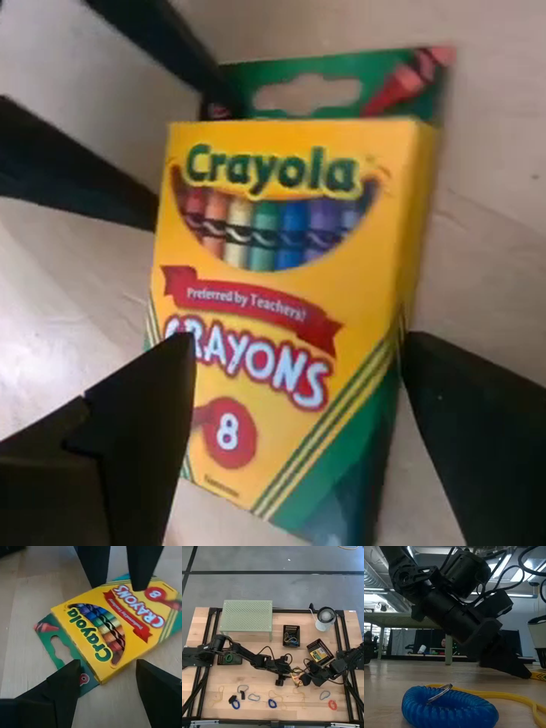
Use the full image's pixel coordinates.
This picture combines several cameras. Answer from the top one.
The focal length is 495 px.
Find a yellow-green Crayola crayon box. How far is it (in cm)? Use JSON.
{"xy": [285, 305], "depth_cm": 11.6}
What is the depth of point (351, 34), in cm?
11.9
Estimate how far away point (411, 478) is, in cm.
11.2
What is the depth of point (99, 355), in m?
0.171
